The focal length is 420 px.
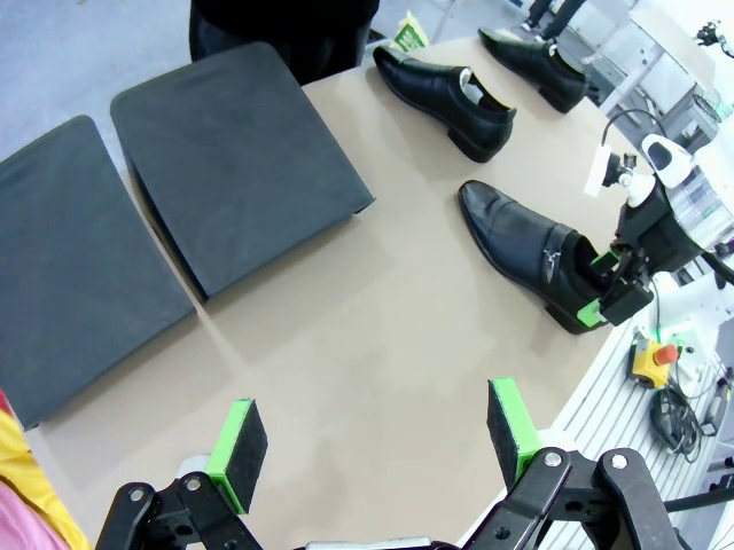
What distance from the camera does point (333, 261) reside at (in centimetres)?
48.9

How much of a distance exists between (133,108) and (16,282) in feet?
0.71

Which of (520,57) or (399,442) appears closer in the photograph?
(399,442)

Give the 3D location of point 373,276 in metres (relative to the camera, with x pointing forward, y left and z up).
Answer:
(0.495, -0.003, 0.006)

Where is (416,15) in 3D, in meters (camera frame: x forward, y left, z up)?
(2.306, -0.301, 1.727)

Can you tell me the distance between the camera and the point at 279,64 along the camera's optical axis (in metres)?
0.45

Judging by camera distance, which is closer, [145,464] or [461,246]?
[145,464]

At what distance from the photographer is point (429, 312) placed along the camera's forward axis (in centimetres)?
49.6

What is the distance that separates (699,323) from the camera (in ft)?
2.20

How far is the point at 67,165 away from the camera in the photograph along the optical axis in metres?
0.33

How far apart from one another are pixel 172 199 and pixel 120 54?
2.00m

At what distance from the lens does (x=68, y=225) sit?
1.054 feet

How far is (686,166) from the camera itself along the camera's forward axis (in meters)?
0.30

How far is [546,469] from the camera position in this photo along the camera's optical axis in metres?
0.10

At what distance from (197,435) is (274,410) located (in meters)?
0.08

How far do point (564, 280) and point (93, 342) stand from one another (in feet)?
1.73

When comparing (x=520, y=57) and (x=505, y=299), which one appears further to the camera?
(x=520, y=57)

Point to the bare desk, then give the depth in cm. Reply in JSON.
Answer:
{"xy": [344, 332], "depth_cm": 45.8}
